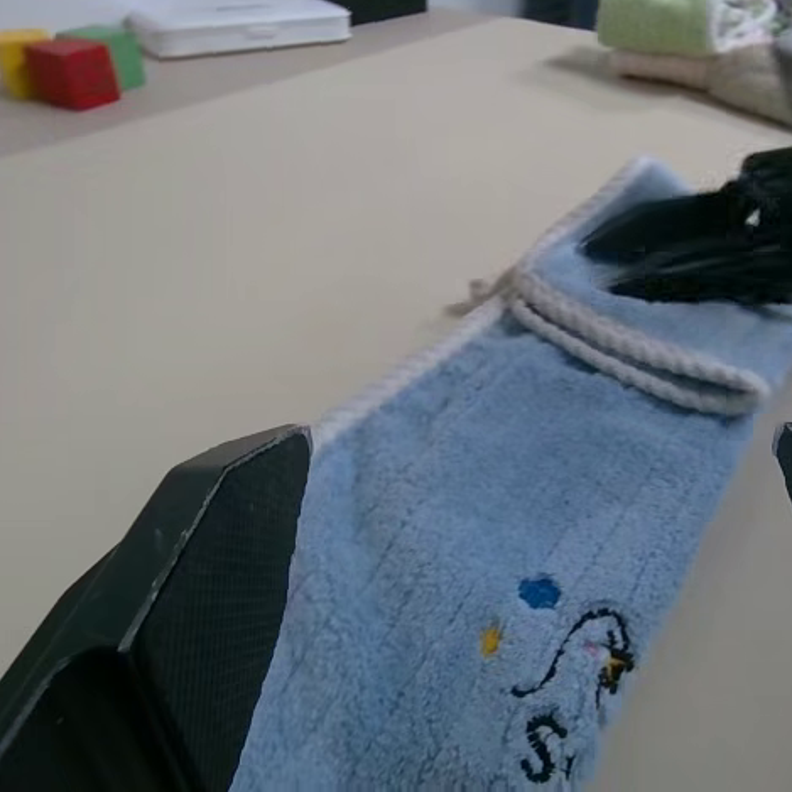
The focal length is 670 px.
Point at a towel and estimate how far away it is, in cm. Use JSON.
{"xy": [507, 509], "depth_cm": 18.5}
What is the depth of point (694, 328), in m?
0.253
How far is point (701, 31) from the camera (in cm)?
55.5
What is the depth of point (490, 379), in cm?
23.2
